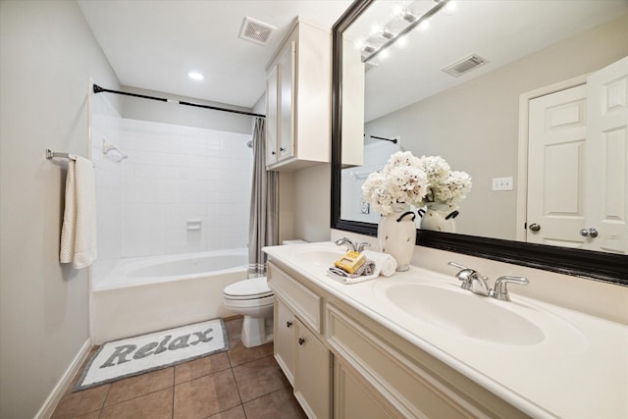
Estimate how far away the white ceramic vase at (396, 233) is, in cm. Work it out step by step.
Edges: (398, 203), (398, 271)
Real span ≈ 29.4 cm
Apparent span = 271 - 203 = 68 px
Focal length ≈ 240 px
Depth = focal length × real span / apparent span = 240 × 29.4 / 68 = 103.8 cm
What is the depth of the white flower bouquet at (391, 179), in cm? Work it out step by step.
Edges: (361, 186), (429, 186)
Real span ≈ 27.9 cm
Apparent span = 429 - 361 = 68 px
Depth = focal length × real span / apparent span = 240 × 27.9 / 68 = 98.5 cm
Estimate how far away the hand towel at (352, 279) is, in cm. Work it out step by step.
Edges: (326, 274), (378, 276)
Real span ≈ 20.0 cm
Apparent span = √((378 - 326)² + (276 - 274)²) = 52 px
Depth = focal length × real span / apparent span = 240 × 20.0 / 52 = 92.3 cm
